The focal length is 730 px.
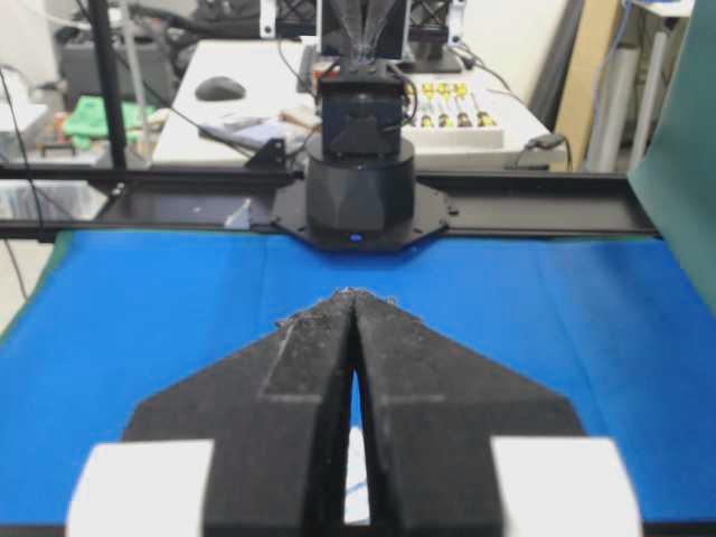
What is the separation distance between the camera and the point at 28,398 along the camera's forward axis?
539 mm

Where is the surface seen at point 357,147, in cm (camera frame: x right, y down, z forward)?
(0.4, -12.9, 71.2)

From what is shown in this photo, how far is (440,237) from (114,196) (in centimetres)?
38.9

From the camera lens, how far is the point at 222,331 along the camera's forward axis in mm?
603

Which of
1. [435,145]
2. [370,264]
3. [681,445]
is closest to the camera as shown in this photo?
[681,445]

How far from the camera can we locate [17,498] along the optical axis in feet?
1.507

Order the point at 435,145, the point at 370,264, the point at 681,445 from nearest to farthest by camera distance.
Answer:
the point at 681,445 → the point at 370,264 → the point at 435,145

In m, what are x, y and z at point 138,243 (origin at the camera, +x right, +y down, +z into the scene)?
(-0.219, -0.036, 0.739)

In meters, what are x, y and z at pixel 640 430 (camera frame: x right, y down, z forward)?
(0.204, 0.108, 0.518)

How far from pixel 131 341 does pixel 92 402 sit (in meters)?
0.074

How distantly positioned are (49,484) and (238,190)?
48.0cm

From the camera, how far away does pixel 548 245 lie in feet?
2.440

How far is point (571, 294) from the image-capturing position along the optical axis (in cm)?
66.3

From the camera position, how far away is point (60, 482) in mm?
471

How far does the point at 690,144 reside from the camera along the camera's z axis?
0.719 metres

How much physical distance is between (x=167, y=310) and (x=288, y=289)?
0.358 feet

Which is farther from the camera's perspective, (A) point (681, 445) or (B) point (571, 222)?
(B) point (571, 222)

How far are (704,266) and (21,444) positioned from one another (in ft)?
1.939

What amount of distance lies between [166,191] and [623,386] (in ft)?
1.851

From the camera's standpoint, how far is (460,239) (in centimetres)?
74.8

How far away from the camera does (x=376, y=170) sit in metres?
0.708

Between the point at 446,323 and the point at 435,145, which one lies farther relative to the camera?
the point at 435,145
